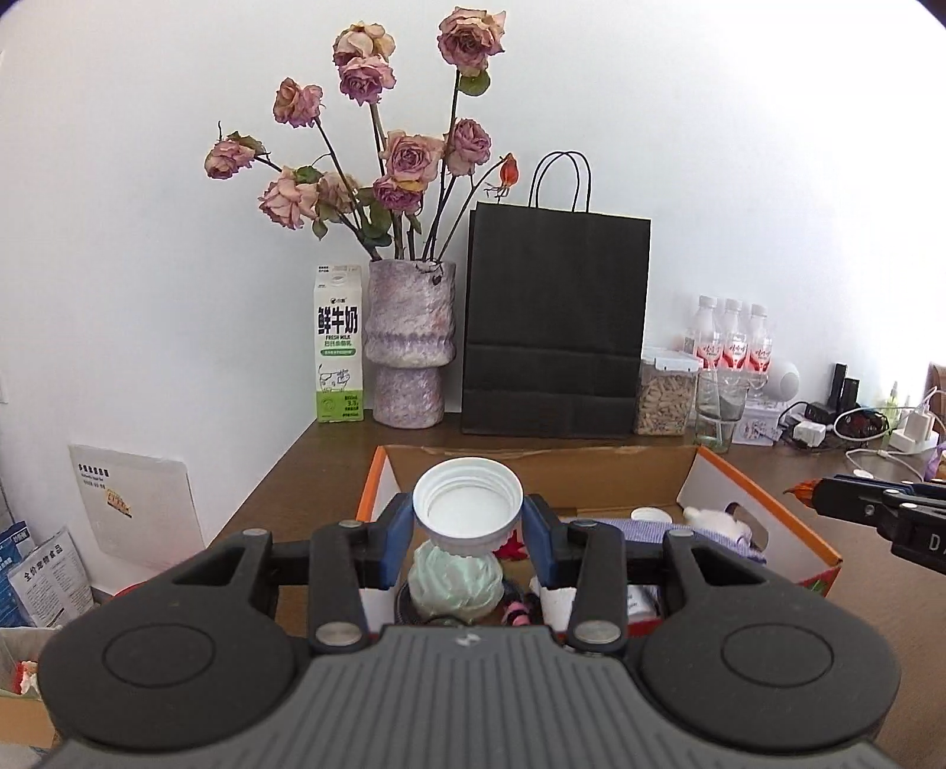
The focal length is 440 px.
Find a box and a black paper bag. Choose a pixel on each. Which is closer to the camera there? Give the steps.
Box: pixel (763, 503), depth: about 31.1 cm
Black paper bag: pixel (553, 320), depth: about 60.3 cm
Depths: 31.1 < 60.3
Closer to the camera: box
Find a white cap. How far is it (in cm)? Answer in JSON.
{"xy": [467, 510], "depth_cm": 15.3}
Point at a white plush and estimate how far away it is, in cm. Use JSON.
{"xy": [719, 524], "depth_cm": 30.8}
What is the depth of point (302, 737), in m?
0.037
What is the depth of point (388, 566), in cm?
10.2
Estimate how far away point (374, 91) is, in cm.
39.8
